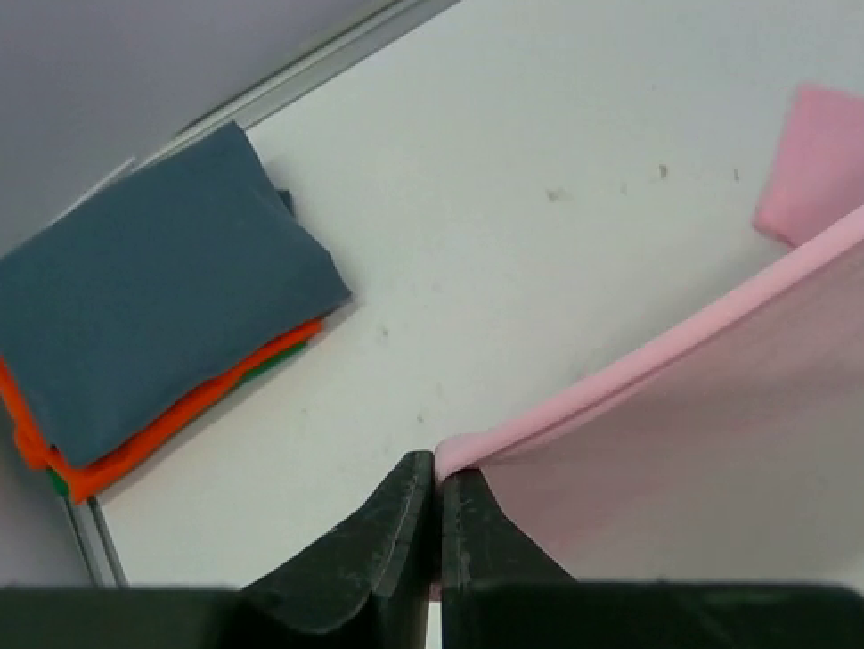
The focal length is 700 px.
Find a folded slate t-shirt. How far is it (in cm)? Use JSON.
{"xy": [145, 303], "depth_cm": 56.1}
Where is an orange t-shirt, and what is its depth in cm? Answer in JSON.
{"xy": [159, 434], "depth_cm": 56.7}
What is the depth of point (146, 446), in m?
0.57
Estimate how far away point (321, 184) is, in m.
0.66
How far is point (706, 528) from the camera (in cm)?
49.5
